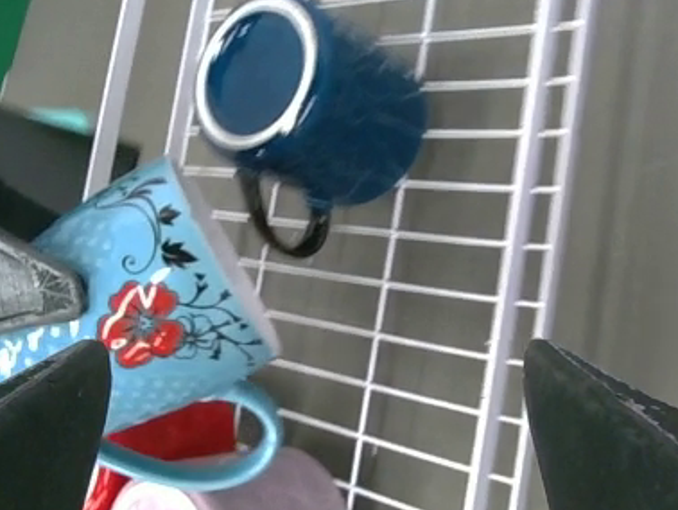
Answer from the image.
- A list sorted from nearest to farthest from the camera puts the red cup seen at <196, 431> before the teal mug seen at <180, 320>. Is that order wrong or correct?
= wrong
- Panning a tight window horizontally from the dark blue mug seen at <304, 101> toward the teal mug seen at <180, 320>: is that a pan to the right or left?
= left
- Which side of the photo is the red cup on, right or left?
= left
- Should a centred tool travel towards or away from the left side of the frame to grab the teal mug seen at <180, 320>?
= towards
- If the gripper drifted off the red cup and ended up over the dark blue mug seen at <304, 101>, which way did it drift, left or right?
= right
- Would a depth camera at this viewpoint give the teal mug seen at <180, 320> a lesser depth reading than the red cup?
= yes
